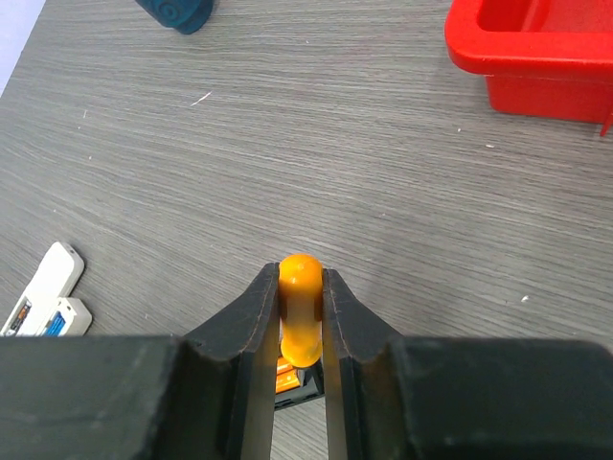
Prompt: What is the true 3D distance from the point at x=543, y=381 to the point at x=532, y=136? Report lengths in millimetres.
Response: Close to 223 millimetres.

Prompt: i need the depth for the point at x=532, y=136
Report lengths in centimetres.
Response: Roughly 21.3 centimetres.

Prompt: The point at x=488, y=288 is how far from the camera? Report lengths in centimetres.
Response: It's about 20.4 centimetres away.

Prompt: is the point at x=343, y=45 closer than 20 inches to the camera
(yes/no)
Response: Yes

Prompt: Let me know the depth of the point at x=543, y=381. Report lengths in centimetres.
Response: It's 3.1 centimetres away.

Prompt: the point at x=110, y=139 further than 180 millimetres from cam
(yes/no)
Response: Yes

